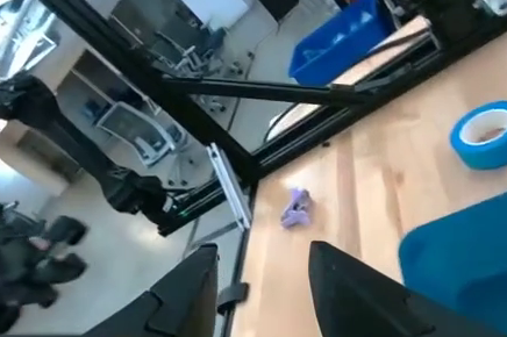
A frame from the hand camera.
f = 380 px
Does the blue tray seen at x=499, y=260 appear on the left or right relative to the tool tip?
Right
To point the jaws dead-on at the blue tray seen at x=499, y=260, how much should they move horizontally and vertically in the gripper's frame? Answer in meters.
0.19 meters to the right, 0.09 meters down
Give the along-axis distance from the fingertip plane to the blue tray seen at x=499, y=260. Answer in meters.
About 0.14 meters
